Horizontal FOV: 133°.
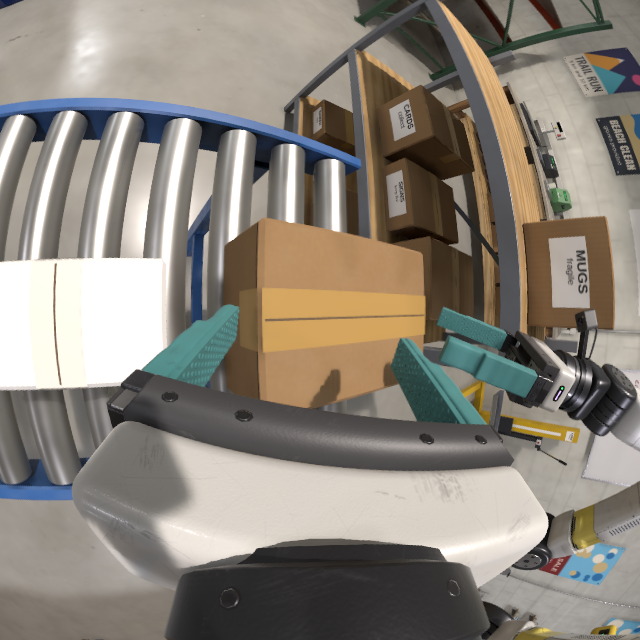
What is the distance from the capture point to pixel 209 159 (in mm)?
956

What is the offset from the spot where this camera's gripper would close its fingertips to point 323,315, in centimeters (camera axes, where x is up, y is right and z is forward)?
(1.6, 0.4, 4.8)

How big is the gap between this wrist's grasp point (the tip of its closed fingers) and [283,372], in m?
0.048

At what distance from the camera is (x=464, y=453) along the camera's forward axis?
64mm

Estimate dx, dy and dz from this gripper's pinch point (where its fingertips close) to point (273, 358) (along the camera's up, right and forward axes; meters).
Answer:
(-0.017, -0.034, 0.022)

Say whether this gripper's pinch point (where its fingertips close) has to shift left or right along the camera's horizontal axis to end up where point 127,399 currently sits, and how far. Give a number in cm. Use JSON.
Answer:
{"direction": "left", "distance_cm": 5.9}

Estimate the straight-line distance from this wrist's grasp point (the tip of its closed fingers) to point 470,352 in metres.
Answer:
0.138

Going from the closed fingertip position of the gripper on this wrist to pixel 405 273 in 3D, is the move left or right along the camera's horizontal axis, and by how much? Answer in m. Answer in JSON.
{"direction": "right", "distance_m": 0.099}

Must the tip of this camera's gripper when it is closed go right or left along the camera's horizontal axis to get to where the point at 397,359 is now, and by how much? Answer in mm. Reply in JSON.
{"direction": "right", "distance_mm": 54}

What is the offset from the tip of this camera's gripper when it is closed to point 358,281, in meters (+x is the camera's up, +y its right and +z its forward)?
(0.049, 0.038, 0.072)

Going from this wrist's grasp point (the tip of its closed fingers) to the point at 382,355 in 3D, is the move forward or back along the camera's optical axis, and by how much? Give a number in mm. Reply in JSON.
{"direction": "forward", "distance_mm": 96}

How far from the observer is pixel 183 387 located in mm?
69

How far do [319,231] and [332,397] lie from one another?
0.485 feet

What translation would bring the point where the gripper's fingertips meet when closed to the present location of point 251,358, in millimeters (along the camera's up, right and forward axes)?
(-18, -54, 30)

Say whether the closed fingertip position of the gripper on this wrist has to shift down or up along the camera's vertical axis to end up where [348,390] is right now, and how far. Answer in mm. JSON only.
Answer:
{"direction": "down", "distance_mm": 54}

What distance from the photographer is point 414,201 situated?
0.700 metres

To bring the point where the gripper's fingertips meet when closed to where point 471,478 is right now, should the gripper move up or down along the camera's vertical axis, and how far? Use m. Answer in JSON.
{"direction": "down", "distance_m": 0.027}

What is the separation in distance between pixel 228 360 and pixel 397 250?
0.711 feet

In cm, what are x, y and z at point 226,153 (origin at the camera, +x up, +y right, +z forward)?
(20.0, -11.2, 27.6)

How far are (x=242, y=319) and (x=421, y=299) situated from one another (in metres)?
0.214
